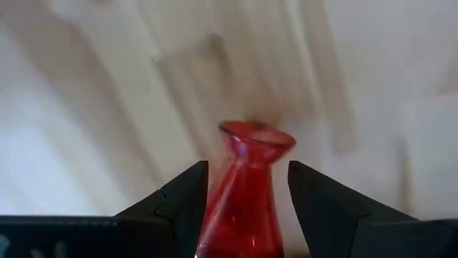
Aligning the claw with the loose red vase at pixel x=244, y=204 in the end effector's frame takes 0.3 centimetres left and 1.9 centimetres down.
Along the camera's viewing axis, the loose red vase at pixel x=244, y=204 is 11.7 centimetres out.
